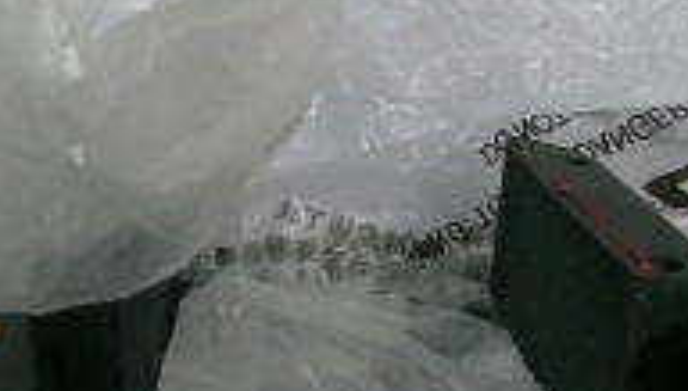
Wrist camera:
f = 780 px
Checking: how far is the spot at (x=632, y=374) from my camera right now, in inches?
about 3.0 inches

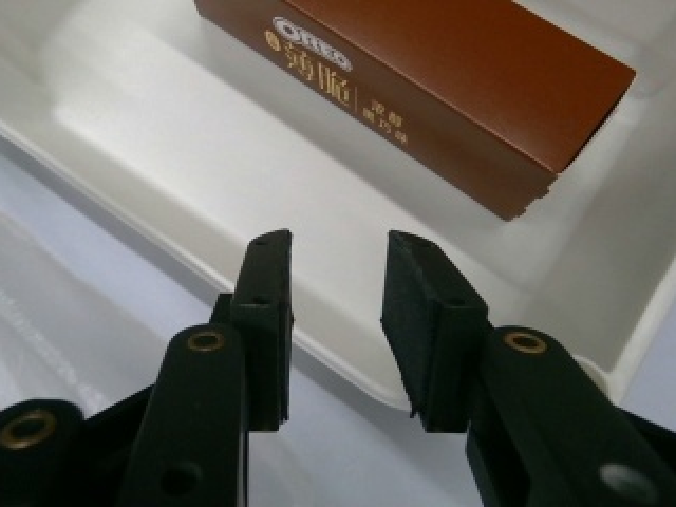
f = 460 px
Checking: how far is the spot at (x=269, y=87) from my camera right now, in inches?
about 8.9 inches

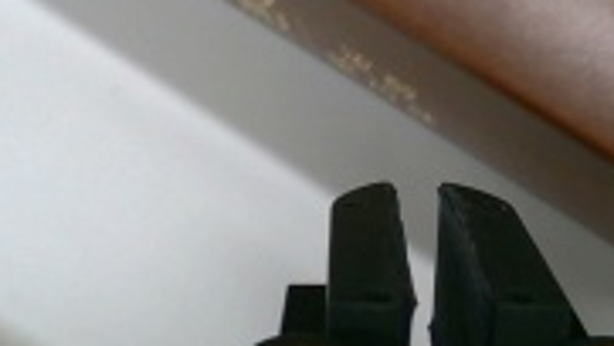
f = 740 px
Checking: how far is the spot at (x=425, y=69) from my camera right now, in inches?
about 4.0 inches

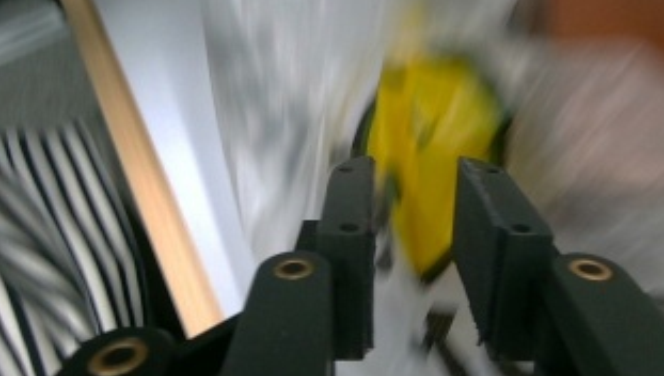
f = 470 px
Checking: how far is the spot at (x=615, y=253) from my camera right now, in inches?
about 5.4 inches

